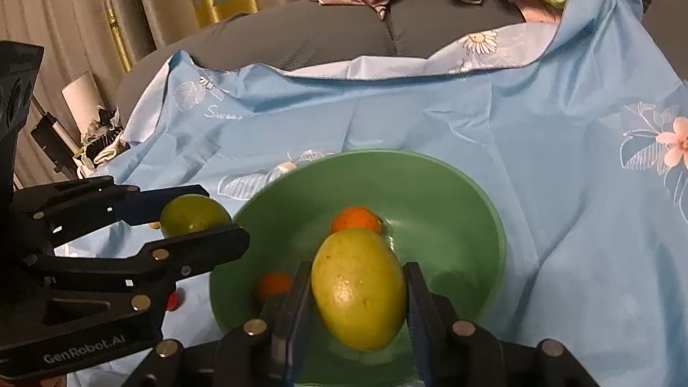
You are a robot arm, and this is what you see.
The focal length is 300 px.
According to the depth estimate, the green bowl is 9 inches from the camera.
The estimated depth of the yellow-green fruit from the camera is 4 inches.
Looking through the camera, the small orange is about 10 inches away.
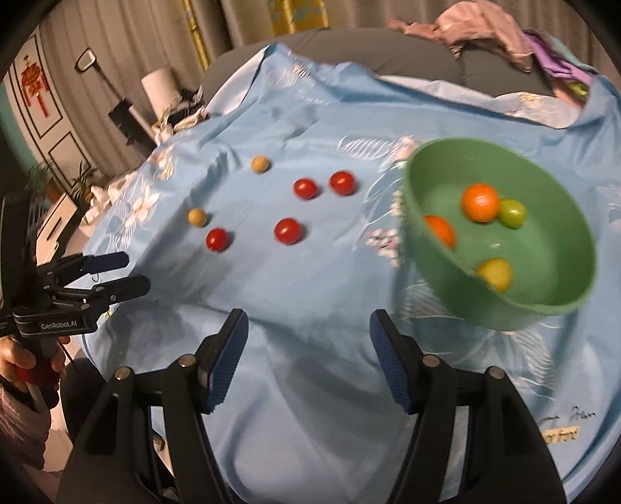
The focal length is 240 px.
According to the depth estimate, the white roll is 31 inches from the camera.
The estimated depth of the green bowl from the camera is 4 inches.
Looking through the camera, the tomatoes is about 9 inches away.
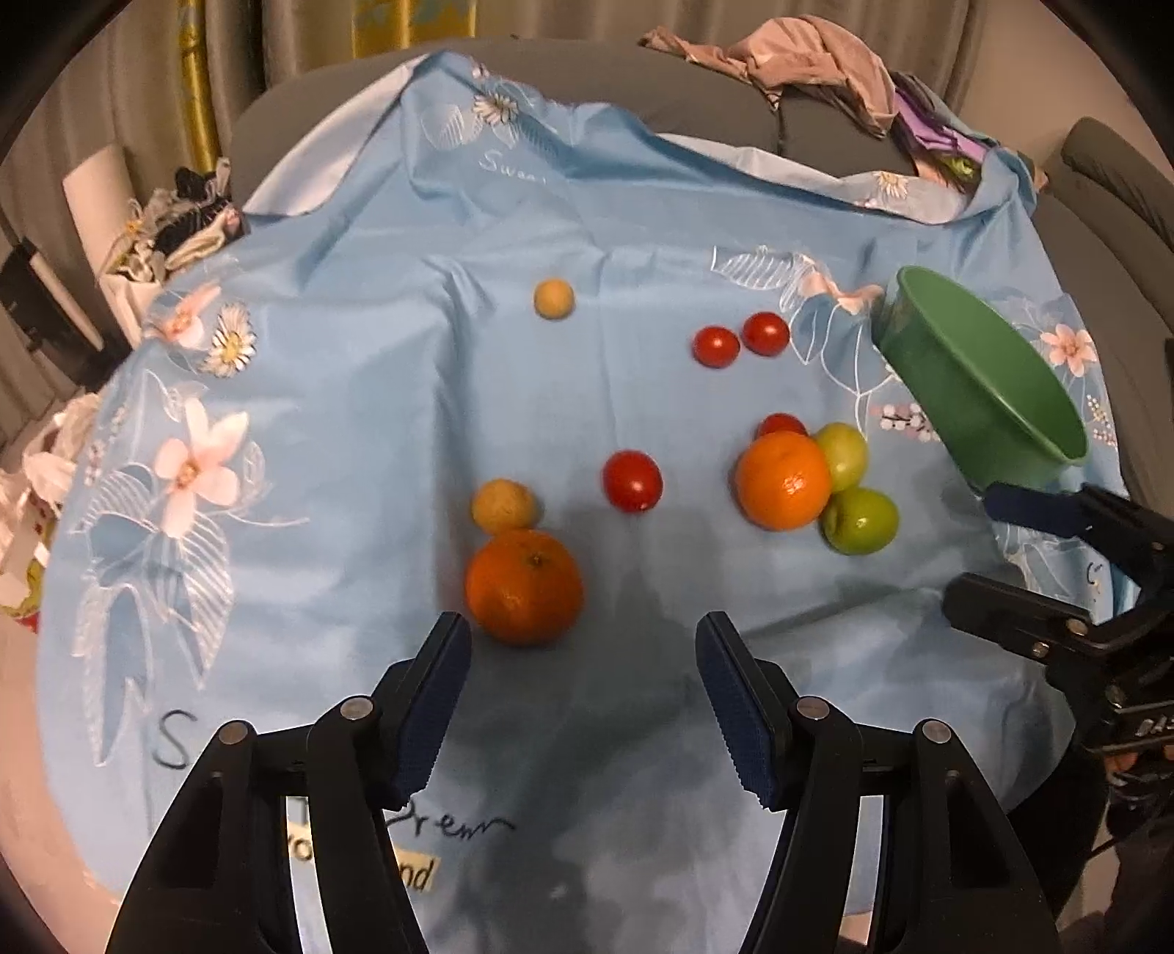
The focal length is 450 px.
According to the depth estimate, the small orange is 6 inches from the camera.
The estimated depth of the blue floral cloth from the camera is 9 inches.
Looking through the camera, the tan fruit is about 7 inches away.
